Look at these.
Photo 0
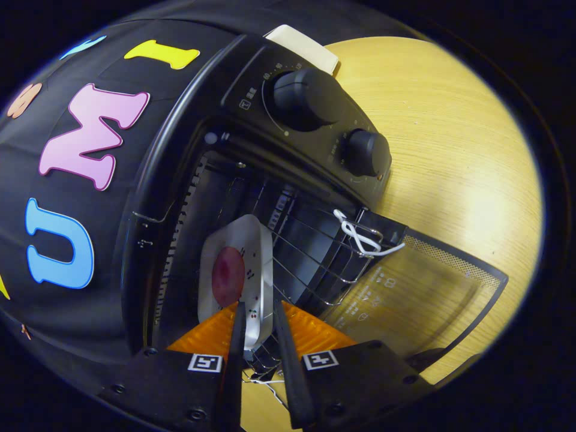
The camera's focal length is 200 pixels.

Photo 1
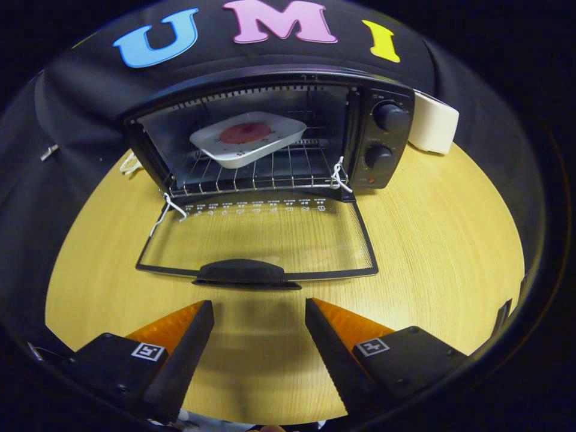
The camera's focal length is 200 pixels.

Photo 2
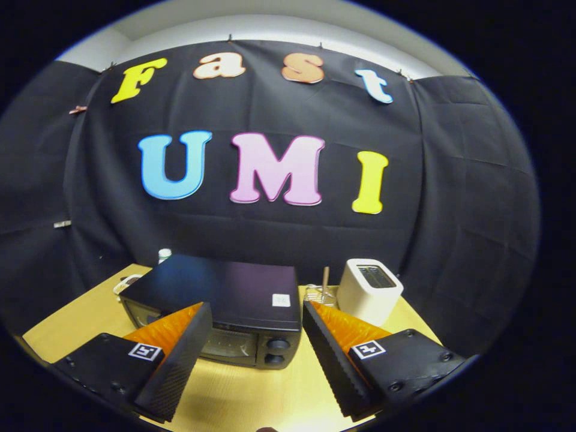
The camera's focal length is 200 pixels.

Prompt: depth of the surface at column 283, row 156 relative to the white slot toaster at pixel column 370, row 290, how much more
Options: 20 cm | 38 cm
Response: 38 cm

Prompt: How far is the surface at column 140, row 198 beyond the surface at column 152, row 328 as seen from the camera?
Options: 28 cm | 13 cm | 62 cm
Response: 62 cm

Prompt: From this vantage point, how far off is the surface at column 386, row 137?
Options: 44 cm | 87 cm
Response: 87 cm

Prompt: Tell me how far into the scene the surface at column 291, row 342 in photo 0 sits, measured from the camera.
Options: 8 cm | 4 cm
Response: 8 cm

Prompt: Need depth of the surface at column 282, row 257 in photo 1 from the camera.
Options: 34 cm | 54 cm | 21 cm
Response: 21 cm

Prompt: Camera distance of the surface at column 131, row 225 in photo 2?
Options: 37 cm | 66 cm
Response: 66 cm

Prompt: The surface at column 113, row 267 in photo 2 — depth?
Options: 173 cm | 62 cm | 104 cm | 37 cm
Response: 62 cm

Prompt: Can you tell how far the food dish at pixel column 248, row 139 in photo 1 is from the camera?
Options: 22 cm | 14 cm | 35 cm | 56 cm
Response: 22 cm

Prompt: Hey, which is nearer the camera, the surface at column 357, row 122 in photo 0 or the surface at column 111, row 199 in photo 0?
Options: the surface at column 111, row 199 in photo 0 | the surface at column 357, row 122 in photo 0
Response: the surface at column 357, row 122 in photo 0

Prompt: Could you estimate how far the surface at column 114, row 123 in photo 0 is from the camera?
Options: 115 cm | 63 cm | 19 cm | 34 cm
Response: 34 cm

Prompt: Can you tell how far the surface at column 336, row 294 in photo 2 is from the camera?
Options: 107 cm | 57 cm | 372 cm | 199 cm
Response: 57 cm

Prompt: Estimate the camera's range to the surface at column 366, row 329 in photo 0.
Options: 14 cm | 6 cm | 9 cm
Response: 14 cm

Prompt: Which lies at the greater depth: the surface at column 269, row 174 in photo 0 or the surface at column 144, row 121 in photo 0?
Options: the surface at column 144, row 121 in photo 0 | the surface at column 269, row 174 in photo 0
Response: the surface at column 144, row 121 in photo 0

